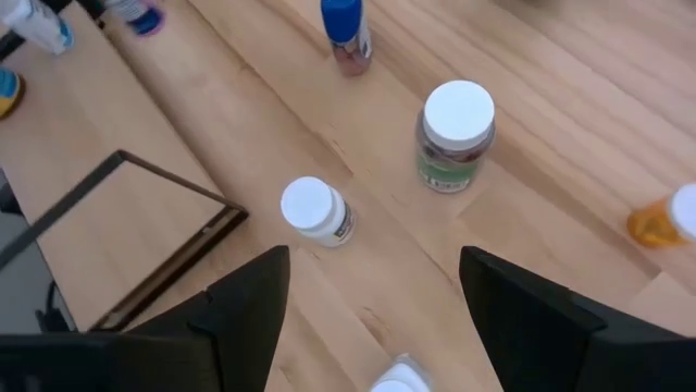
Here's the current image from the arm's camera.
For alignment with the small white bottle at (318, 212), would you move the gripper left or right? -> Left
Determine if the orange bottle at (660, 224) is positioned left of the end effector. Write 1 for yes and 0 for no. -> 0
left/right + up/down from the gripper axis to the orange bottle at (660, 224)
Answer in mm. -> 241 mm to the right / 61 mm down
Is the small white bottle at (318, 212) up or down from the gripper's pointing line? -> Down
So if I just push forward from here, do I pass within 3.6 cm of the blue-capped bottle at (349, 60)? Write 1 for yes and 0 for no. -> 0
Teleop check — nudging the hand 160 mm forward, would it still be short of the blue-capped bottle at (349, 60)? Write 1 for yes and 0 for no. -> 1
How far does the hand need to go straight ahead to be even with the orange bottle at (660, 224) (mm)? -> 160 mm
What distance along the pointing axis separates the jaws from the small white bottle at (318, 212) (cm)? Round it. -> 17 cm
